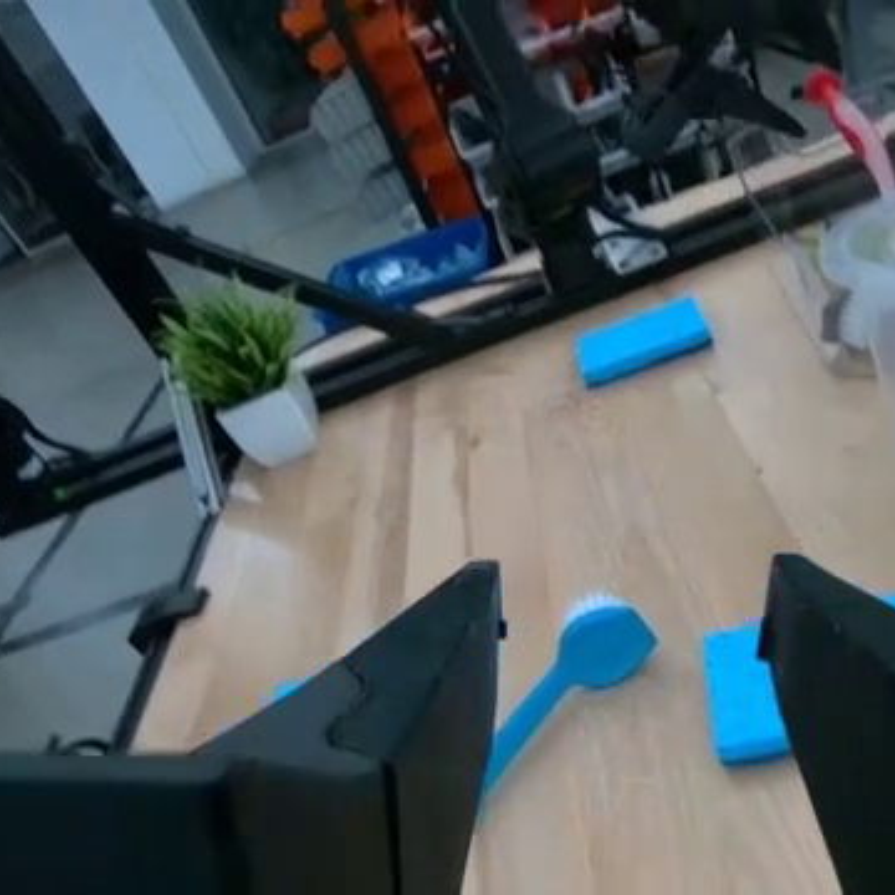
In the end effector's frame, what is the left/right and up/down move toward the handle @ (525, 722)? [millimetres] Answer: 22 mm left / 200 mm down
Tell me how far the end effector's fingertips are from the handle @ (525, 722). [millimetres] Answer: 296 mm
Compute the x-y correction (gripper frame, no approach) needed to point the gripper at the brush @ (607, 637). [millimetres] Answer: 18 mm right / 165 mm down
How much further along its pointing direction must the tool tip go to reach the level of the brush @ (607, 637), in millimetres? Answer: 235 mm
